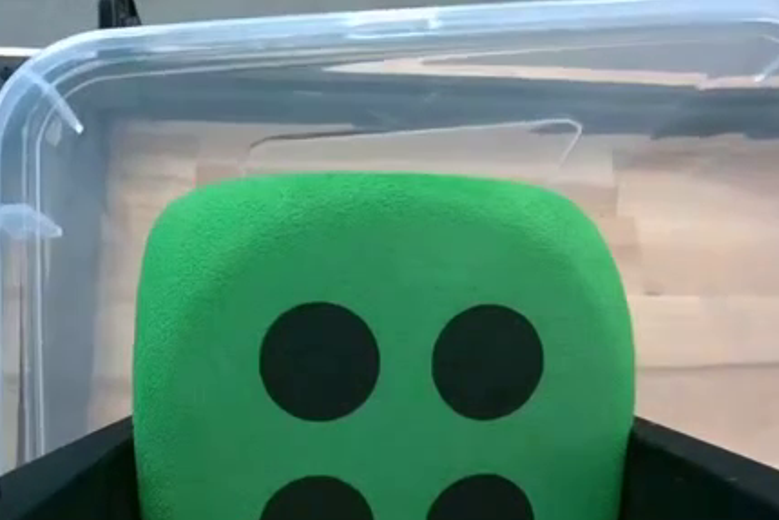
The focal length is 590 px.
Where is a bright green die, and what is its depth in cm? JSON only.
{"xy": [386, 457], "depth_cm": 8.3}
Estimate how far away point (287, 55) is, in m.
0.174
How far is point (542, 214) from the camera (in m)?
0.082
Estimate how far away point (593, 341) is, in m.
0.083
